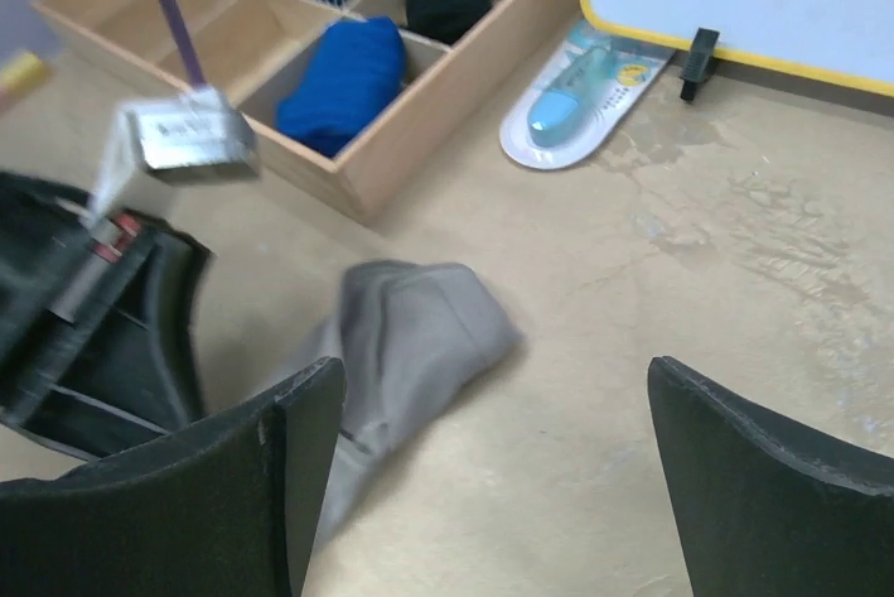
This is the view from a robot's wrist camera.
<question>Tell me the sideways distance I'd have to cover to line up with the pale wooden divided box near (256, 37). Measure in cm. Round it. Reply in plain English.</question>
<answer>The arm's lateral step to align the jaws with the pale wooden divided box near (256, 37) is 20 centimeters left.</answer>
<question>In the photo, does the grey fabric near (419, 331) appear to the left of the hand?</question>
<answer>yep</answer>
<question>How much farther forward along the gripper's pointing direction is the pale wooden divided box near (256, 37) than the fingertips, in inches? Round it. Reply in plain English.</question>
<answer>Ignoring sideways offset, the pale wooden divided box near (256, 37) is ahead of the fingertips along the approach axis by 15 inches.</answer>
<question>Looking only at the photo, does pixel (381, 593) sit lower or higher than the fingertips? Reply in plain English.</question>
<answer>In the photo, pixel (381, 593) appears lower than the fingertips.</answer>
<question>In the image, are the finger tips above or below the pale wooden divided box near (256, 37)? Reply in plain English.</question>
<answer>In the image, the finger tips are below the pale wooden divided box near (256, 37).</answer>
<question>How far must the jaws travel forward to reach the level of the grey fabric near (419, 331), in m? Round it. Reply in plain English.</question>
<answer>The gripper's remaining advance to be level with the grey fabric near (419, 331) is 0.09 meters.</answer>
